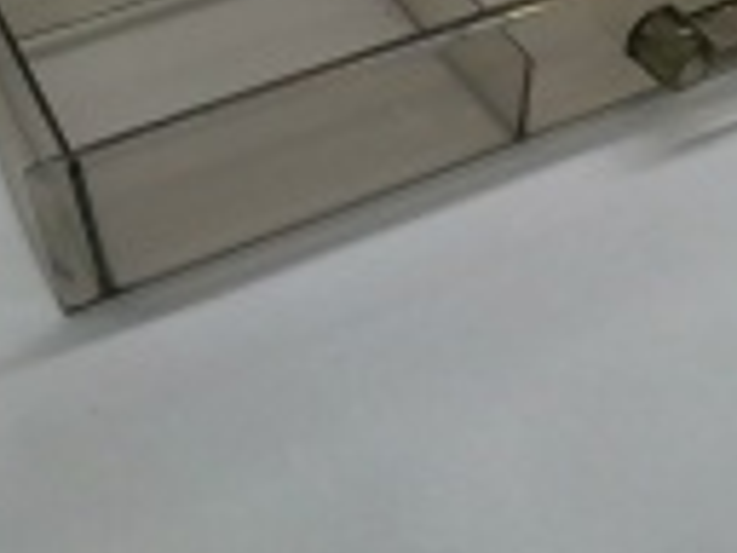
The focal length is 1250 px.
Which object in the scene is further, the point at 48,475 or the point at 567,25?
the point at 567,25

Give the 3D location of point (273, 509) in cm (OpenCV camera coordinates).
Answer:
(-1.3, 3.0, 16.4)

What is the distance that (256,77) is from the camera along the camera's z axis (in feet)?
0.725

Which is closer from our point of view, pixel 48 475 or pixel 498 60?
pixel 48 475

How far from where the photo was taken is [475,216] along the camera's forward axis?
0.654 ft

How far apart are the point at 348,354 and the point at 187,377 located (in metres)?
0.023

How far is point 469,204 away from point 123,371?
0.061m

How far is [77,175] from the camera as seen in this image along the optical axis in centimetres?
16.8

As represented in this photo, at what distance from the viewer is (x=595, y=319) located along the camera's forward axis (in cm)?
18.4

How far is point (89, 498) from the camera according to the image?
0.544ft

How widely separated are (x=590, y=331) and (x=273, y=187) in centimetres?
5.1

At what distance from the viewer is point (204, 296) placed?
0.620 ft

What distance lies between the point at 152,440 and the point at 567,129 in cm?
8.9

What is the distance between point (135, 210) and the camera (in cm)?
17.8

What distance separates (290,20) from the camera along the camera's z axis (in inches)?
9.15

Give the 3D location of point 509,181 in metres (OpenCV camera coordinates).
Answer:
(0.023, -0.016, 0.204)

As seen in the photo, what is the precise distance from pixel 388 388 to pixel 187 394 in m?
0.028

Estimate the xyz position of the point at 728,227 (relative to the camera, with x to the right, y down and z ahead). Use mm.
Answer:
(55, -8, 196)

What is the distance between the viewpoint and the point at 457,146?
0.666 feet

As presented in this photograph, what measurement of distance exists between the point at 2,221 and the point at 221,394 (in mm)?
52

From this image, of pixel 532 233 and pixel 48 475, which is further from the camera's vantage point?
pixel 532 233
